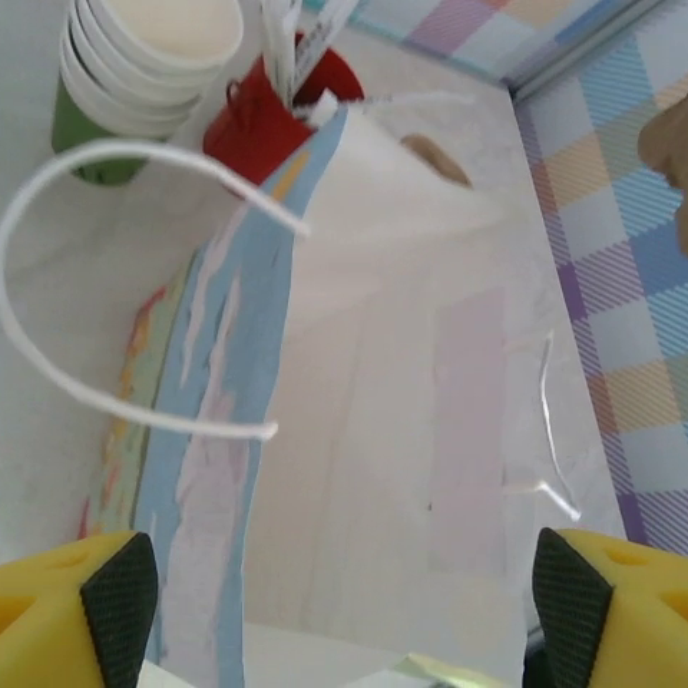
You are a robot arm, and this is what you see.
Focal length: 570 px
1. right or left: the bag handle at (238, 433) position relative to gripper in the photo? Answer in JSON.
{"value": "left"}
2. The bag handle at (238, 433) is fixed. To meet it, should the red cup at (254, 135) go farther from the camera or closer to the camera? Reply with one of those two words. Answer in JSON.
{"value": "closer"}
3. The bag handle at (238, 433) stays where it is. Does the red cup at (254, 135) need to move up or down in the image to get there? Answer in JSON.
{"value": "down"}
